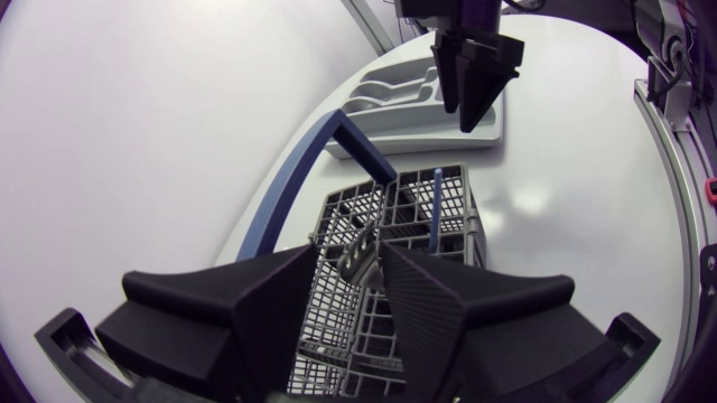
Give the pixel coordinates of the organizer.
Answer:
(392, 102)

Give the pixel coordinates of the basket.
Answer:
(448,225)

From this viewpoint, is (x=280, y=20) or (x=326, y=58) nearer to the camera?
(x=280, y=20)

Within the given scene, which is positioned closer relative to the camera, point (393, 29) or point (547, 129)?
point (547, 129)

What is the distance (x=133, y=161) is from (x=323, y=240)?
21.25 inches

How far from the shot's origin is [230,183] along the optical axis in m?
0.655

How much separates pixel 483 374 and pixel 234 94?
0.785 m

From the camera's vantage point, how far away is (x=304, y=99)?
856mm

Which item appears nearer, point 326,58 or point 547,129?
point 547,129

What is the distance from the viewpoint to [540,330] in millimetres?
32

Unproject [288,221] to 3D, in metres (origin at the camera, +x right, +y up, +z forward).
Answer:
(-0.121, -0.079, 0.506)

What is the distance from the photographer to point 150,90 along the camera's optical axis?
471mm

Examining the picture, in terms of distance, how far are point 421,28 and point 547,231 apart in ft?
4.564

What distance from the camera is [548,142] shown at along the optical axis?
267mm

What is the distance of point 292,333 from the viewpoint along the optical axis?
0.077 meters

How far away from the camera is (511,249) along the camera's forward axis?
0.229 meters

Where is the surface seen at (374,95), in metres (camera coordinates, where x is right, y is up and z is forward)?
(0.066, 0.214, 0.597)

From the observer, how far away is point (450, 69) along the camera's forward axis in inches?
9.77

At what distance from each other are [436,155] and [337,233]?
230mm
